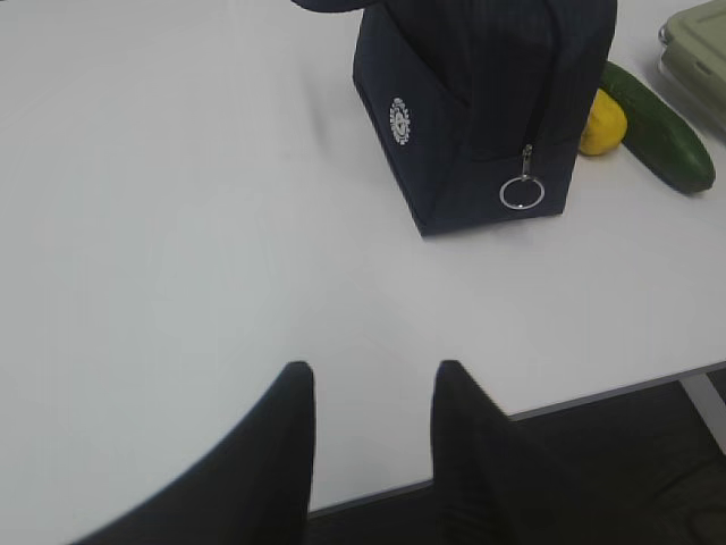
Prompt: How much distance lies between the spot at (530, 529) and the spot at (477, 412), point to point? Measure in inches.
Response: 1.2 in

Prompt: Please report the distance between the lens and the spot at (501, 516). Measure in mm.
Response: 68 mm

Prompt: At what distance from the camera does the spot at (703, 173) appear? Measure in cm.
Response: 39.8 cm

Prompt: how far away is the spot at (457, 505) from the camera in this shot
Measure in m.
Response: 0.095 m

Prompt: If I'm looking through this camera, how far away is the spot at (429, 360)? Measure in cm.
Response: 31.0 cm

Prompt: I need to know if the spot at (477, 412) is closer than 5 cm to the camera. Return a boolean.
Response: False

